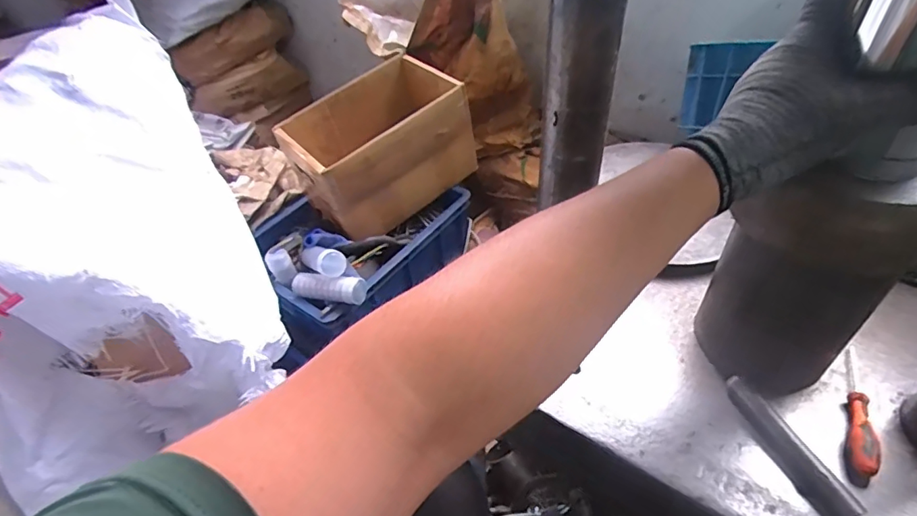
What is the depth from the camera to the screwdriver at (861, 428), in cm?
49.2
